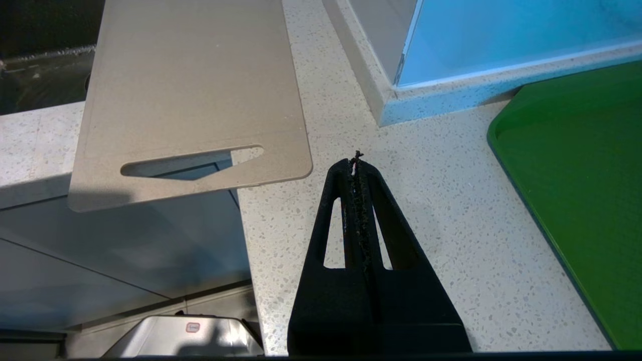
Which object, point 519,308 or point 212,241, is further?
point 212,241

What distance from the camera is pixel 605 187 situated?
1.478 ft

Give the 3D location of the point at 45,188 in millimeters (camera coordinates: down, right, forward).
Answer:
(10, -350, 407)

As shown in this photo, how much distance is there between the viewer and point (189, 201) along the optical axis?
18.91 inches

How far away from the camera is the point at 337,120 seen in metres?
0.464

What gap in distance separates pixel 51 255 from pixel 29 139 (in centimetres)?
22.3

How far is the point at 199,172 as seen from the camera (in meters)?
0.436

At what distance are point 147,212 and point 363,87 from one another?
0.373 m

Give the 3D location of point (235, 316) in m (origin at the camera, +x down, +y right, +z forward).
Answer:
(0.436, -0.279, 1.043)

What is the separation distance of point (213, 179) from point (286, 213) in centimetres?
10.2

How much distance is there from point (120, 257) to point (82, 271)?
0.274ft

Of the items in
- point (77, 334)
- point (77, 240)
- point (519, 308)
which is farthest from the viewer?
point (77, 334)

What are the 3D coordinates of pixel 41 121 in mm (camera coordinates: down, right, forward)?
(-80, -376, 432)

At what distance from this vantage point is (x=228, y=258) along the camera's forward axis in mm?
771

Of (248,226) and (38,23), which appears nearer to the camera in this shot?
(248,226)

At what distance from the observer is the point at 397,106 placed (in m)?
0.435

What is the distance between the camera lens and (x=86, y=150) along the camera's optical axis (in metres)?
0.413

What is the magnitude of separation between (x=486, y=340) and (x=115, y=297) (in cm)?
85.5

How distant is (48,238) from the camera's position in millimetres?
487

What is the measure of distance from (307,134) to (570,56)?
1.297ft

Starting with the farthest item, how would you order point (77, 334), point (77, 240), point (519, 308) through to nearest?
point (77, 334) > point (77, 240) > point (519, 308)

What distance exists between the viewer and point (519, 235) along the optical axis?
1.349ft

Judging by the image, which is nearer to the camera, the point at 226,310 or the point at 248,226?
the point at 248,226
